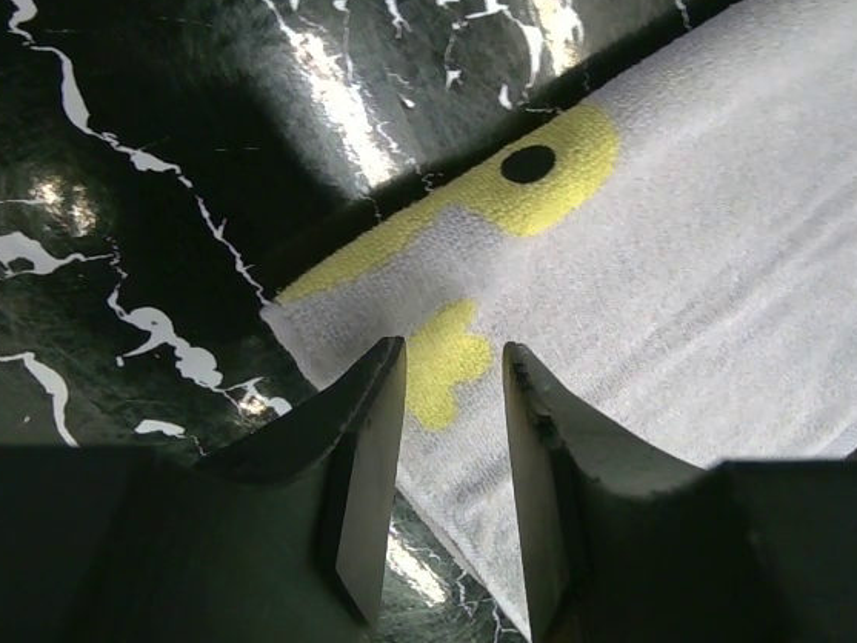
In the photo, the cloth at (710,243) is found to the right of the gripper.
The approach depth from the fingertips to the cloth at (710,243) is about 5.7 centimeters.
